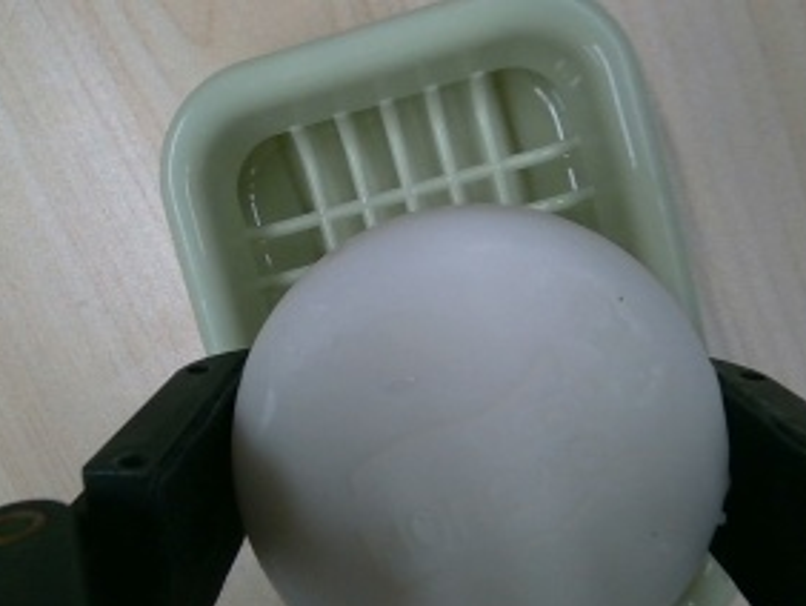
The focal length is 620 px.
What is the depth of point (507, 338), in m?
0.070
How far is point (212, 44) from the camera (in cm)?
13.6
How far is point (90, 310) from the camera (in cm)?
14.4
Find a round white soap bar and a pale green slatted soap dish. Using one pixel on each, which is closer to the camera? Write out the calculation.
Round white soap bar: pixel (481, 430), depth ≈ 7.0 cm
Pale green slatted soap dish: pixel (467, 104), depth ≈ 12.4 cm
Depths: 7.0 < 12.4
Closer to the camera: round white soap bar
